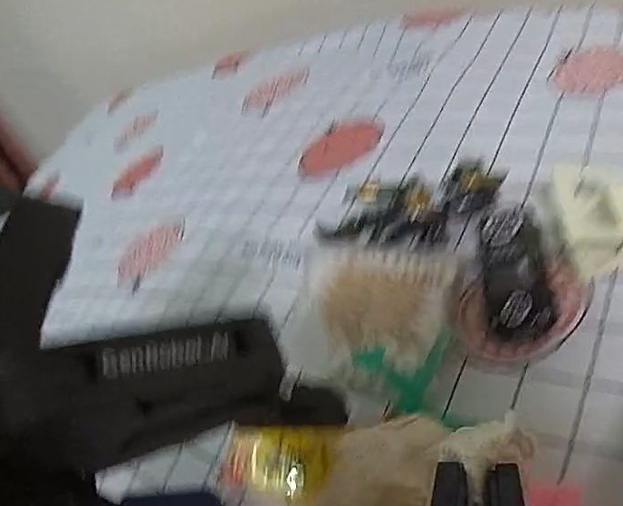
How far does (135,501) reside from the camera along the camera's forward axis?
8.43 inches

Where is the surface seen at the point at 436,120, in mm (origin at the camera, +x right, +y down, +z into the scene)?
(86, -96, 385)

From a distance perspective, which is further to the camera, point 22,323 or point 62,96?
point 62,96

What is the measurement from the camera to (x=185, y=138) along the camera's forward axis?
1.960ft

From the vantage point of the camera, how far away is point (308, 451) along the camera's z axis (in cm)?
19.8

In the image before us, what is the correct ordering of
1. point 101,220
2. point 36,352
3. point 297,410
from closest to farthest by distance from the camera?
point 36,352
point 297,410
point 101,220

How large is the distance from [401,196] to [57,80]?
3.684ft

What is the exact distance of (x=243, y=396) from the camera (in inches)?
5.81

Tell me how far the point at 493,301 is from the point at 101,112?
0.852m

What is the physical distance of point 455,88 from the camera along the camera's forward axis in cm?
40.5

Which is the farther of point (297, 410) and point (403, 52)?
point (403, 52)

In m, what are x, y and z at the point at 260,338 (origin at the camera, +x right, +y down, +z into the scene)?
(-0.014, 0.022, 0.147)

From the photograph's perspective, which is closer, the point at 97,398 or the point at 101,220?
the point at 97,398

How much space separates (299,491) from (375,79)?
372 mm

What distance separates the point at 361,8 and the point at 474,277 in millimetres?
464

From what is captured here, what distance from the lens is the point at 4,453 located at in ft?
0.373

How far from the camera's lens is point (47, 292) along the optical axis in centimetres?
15.3

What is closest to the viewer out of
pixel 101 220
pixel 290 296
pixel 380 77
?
pixel 290 296

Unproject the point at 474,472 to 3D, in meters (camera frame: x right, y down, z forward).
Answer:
(0.034, 0.047, 0.109)

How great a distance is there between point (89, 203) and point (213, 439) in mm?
434

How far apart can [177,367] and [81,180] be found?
25.57 inches

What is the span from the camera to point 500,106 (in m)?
0.364

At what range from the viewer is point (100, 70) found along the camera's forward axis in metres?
1.018
